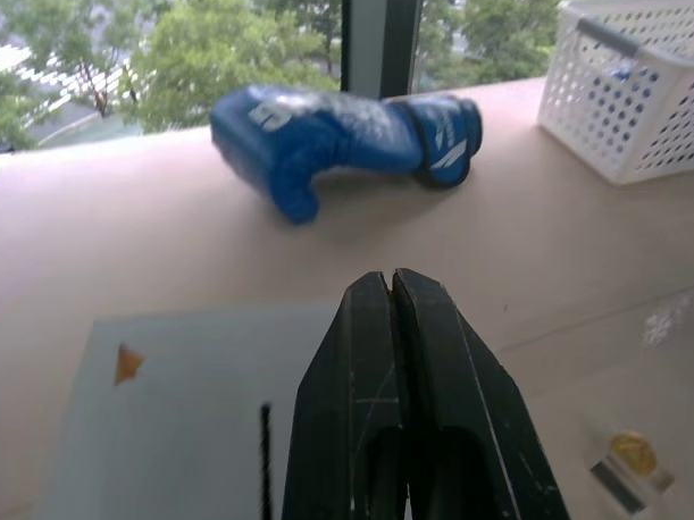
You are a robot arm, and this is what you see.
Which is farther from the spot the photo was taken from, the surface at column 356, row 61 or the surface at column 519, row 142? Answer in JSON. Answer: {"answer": "surface at column 356, row 61"}
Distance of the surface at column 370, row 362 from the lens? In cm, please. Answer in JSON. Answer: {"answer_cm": 6.4}
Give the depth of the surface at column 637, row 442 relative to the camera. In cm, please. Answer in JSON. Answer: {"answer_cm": 27.1}
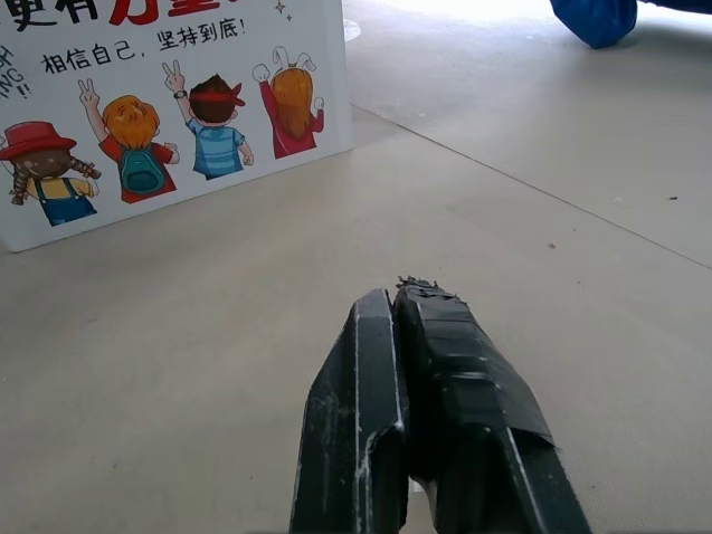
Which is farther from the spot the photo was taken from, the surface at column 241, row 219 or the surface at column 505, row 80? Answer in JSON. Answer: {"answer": "surface at column 505, row 80"}
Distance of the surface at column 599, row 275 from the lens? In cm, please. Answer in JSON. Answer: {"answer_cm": 15.9}
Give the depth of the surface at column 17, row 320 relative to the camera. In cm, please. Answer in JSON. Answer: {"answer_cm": 16.1}
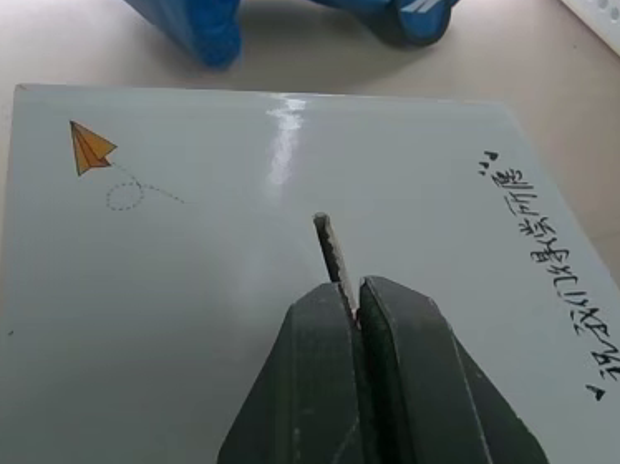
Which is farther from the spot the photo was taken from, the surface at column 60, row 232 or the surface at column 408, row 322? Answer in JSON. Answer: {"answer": "surface at column 60, row 232"}
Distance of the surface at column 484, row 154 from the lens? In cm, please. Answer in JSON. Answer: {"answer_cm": 16.2}
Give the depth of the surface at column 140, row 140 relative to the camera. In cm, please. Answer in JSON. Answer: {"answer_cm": 14.3}
